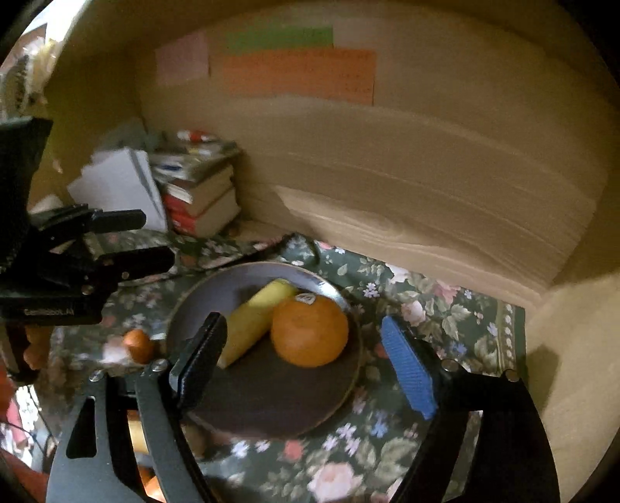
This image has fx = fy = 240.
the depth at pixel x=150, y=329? 9.1in
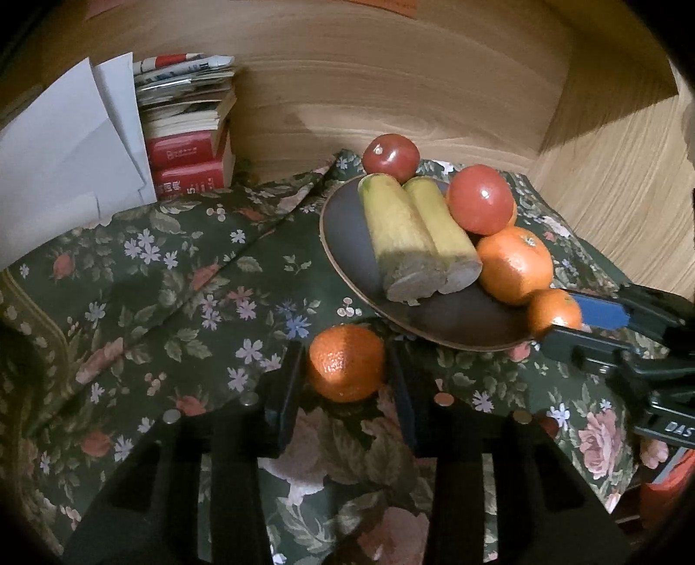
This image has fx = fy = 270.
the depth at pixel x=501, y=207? 5.8in
